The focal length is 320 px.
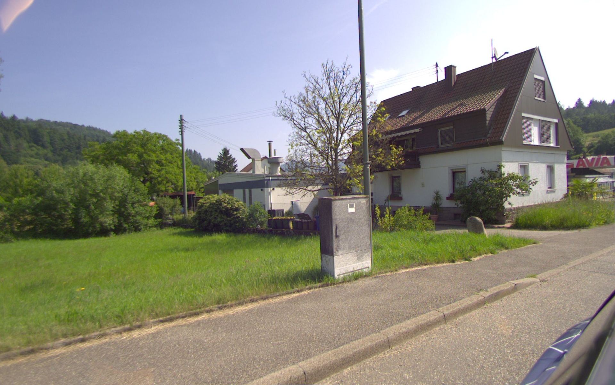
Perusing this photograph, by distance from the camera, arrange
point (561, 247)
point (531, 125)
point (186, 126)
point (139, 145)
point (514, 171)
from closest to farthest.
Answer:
point (561, 247)
point (514, 171)
point (531, 125)
point (186, 126)
point (139, 145)

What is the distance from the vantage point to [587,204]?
47.1 ft

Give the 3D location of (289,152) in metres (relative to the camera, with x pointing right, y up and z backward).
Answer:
(-0.80, 1.93, -17.76)

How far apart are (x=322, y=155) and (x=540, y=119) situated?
1452 cm

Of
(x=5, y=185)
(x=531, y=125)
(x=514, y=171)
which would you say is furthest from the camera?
(x=5, y=185)

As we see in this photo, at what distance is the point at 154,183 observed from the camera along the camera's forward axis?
44.3 metres

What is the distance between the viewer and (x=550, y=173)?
21.2 metres

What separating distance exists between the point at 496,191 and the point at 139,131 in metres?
47.6

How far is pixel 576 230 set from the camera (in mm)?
12158

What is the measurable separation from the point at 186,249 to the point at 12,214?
68.1 feet

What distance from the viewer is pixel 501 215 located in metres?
17.8

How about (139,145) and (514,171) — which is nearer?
(514,171)

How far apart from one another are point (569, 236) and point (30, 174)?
7673 centimetres

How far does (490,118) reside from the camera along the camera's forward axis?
18.3m

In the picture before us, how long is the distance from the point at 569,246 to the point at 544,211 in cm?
831

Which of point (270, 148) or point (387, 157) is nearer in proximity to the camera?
point (387, 157)

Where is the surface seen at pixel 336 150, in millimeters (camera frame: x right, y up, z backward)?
(1774, 1985, -17091)

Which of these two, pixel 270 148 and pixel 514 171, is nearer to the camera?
pixel 514 171

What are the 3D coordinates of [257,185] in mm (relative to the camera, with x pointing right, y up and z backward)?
(-4188, 264, -28693)

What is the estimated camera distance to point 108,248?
16388 millimetres

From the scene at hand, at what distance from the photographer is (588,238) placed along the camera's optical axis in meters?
9.93

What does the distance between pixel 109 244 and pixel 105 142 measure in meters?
36.6

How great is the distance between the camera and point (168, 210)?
34.1m
